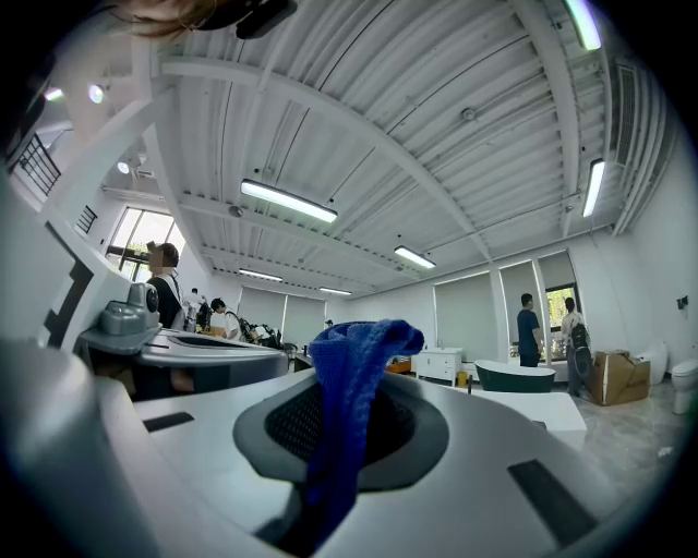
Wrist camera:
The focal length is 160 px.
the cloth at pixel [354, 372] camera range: 73 mm.
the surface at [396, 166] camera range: 1592 mm.
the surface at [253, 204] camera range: 2197 mm.
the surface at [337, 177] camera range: 1796 mm.
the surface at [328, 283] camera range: 5630 mm.
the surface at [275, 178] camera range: 1777 mm.
